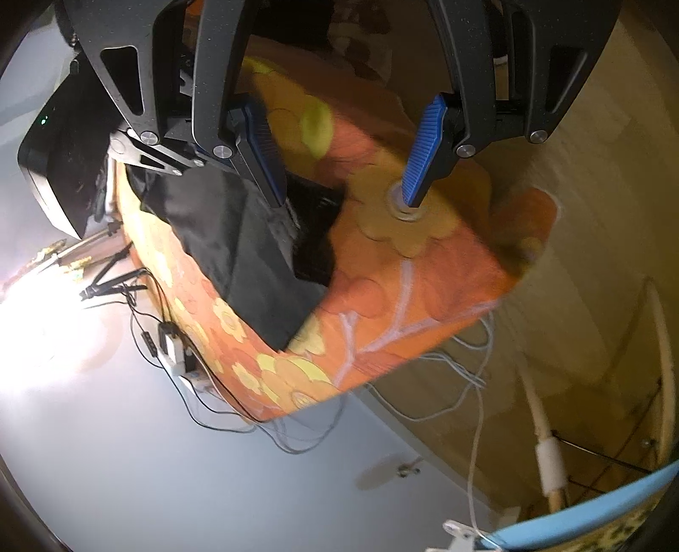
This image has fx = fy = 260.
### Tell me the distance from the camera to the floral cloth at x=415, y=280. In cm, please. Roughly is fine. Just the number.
16

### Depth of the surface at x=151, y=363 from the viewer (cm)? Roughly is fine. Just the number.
48

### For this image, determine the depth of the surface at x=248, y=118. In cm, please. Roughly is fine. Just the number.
6

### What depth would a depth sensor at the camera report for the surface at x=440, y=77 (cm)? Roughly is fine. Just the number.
37

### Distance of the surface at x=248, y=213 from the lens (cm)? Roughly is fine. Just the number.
19

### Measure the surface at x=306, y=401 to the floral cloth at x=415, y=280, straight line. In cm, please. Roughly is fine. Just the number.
23

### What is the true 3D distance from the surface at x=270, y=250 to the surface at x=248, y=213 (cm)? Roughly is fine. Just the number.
3

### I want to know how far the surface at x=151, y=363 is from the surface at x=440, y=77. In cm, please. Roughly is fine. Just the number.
89

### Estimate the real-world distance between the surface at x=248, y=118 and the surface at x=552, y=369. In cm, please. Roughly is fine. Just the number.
70

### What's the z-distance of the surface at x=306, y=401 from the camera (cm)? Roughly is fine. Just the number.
30

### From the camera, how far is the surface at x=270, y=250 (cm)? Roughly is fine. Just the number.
19

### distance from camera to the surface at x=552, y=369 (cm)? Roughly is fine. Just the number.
44

